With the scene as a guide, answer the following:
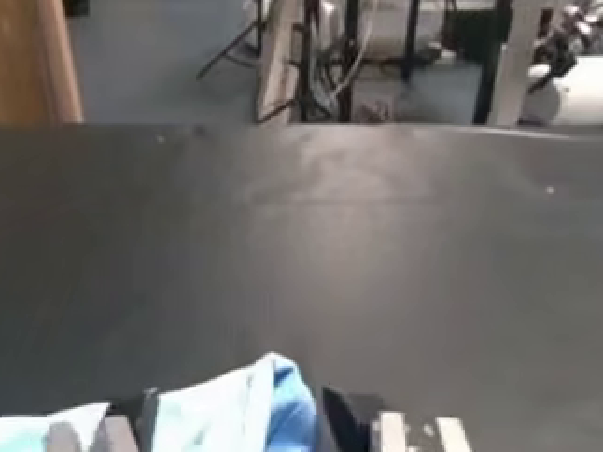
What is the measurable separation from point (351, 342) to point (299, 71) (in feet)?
6.332

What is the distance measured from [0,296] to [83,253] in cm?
5.5

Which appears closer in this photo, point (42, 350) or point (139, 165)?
point (42, 350)

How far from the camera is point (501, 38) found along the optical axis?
216.6 cm

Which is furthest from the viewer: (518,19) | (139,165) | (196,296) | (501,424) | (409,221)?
(518,19)

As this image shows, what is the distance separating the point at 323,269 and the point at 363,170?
0.129 meters

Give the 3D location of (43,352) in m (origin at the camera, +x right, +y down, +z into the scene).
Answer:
(-0.122, 0.060, 0.276)

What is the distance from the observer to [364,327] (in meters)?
0.303

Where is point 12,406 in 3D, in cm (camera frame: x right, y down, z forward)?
(-12.4, 7.7, 24.6)

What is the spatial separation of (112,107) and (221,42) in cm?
119.1

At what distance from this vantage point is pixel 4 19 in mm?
1737

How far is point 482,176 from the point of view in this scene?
1.467ft

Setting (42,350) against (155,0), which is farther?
(155,0)

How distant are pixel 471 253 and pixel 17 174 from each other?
12.40 inches

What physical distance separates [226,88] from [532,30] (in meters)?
1.856

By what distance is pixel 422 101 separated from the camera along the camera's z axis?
9.902 ft

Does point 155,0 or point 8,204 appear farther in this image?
point 155,0

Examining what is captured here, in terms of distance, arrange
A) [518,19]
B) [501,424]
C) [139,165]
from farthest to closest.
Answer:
[518,19] → [139,165] → [501,424]

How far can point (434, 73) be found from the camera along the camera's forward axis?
133.61 inches

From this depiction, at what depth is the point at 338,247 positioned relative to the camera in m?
0.363

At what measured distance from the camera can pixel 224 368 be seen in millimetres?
273

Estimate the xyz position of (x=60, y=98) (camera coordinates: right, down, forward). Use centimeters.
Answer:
(-64.7, -34.5, 159.9)

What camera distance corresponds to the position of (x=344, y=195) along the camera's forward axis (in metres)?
0.418
